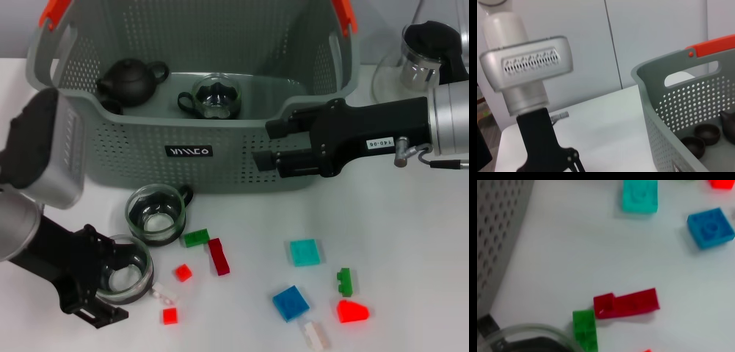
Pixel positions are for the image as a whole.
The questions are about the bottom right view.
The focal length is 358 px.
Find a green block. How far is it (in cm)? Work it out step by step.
Position in the image: (585, 331)
Edge pixels: (574, 333), (596, 332)
Apparent size = √((596 − 574)² + (333 − 332)²) = 22 px
True size ≈ 1.6 cm
Distance from the camera = focal length × true size / apparent size = 358 × 1.6 / 22 = 26.0 cm
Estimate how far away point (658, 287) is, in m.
0.289
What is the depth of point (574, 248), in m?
0.299
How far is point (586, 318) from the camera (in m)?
0.260
